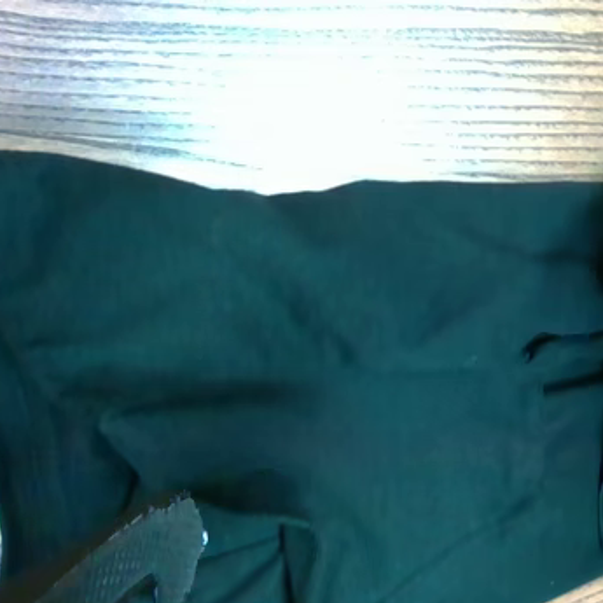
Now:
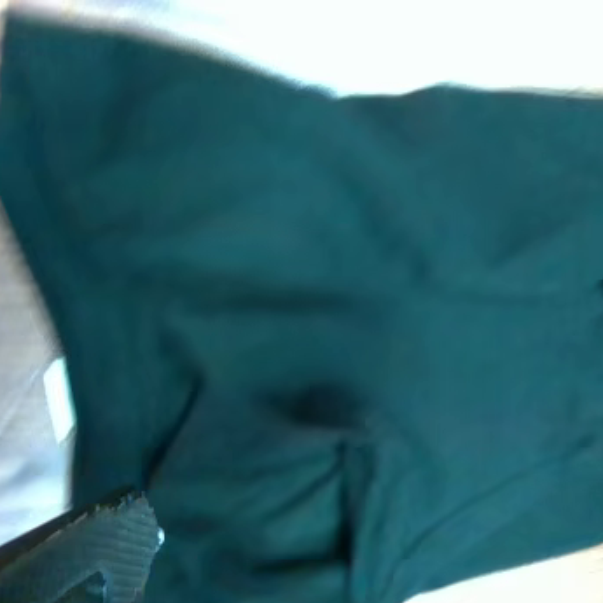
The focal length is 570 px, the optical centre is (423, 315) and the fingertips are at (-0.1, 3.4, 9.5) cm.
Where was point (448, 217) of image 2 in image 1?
[371, 302]
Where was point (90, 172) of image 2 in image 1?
[16, 288]
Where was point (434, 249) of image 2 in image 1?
[359, 333]
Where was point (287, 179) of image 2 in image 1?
[213, 278]
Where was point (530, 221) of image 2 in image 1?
[449, 300]
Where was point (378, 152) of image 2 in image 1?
[301, 247]
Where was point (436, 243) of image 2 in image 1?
[360, 328]
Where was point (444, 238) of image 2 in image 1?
[369, 322]
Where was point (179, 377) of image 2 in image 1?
[113, 479]
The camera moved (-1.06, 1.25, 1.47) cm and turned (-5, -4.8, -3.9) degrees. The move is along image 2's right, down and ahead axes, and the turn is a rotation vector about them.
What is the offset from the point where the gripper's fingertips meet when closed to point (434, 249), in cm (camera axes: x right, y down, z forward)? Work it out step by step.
Same point in image 1: (359, 333)
Lens distortion: small
With the camera's turn undone = (359, 333) rotated by (5, 4.8, 3.9) degrees = (408, 281)
Shift in y = 281 - 249 = 32 px
Pixels from centre = 281 - 315 = -34 px
Depth = (focal length * move down - pixels from centre * move ahead) / shift = (570 * 1.25 - (-34) * 1.47) / 32 = (712.5 - (-49.98)) / 32 = 762.48 / 32 = 23.8 cm
Right of the camera = (x - centre x) * depth / focal length = (434 - 423) * 23.8 / 570 = 0.5 cm
Down from the camera = (y - centre y) * depth / focal length = (249 - 315) * 23.8 / 570 = -2.8 cm
Offset = (right, down, depth) - fingertips = (0.5, -2.8, 23.8) - (-0.1, 3.4, 9.5) = (0.6, -6.2, 14.3) cm
Would closing now pinch that exact spot? no
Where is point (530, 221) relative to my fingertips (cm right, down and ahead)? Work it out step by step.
Same point in image 1: (449, 300)
Lens distortion: small
With the camera's turn undone = (449, 300) rotated by (5, 4.8, 3.9) degrees = (500, 253)
Shift in y = 253 - 221 = 32 px
Pixels from centre = 253 - 315 = -62 px
Depth = (focal length * move down - pixels from centre * move ahead) / shift = (570 * 1.25 - (-62) * 1.47) / 32 = (712.5 - (-91.14)) / 32 = 803.64 / 32 = 25.1 cm
Right of the camera = (x - centre x) * depth / focal length = (530 - 423) * 25.1 / 570 = 4.7 cm
Down from the camera = (y - centre y) * depth / focal length = (221 - 315) * 25.1 / 570 = -4.1 cm
Offset = (right, down, depth) - fingertips = (4.7, -4.1, 25.1) - (-0.1, 3.4, 9.5) = (4.8, -7.5, 15.6) cm
Would closing now pinch that exact spot? no
